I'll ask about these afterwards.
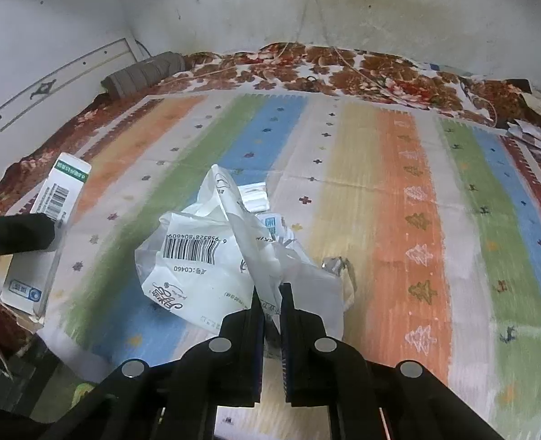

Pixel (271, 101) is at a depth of 78.1 cm.
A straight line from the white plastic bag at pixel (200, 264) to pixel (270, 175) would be 39.1 cm long.
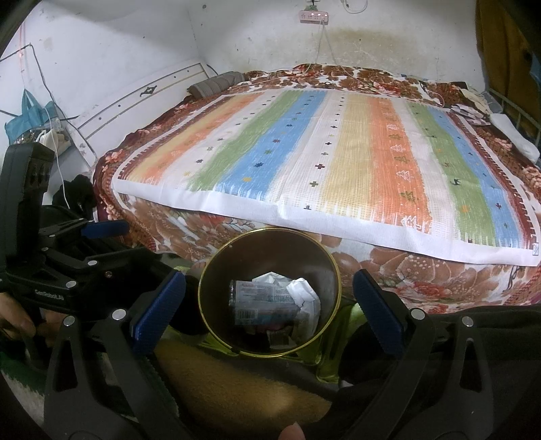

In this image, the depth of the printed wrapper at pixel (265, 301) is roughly 42.8 cm.
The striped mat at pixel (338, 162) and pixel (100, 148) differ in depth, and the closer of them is the striped mat at pixel (338, 162).
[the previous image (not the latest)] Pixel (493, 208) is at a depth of 41.4 cm.
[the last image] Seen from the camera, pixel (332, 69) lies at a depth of 104.2 cm.
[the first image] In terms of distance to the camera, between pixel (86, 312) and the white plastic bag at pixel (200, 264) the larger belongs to pixel (86, 312).
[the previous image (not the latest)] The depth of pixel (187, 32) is 110.9 cm.
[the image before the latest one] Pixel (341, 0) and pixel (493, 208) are 95.5 cm apart.
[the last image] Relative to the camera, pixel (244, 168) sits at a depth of 47.8 cm.
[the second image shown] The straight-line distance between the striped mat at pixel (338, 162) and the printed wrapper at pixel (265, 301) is 34.3 cm.
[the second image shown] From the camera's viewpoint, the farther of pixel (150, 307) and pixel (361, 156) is pixel (361, 156).
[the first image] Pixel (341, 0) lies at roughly 82.8 cm from the camera.
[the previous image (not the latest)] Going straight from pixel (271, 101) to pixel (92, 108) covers 78.1 cm.
